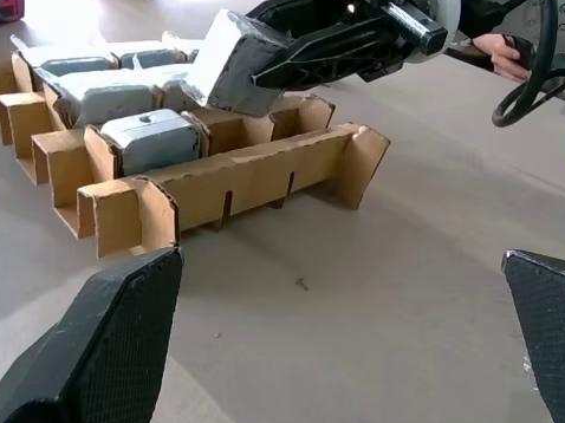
- the cardboard tray at [236, 181] depth estimate: 9.4 inches
- more remote of the point at [289, 105] and the point at [261, 410]: the point at [289, 105]
- the point at [493, 76] or the point at [2, 153] farther away: the point at [493, 76]
- the point at [454, 13] depth (from camera): 10.0 inches
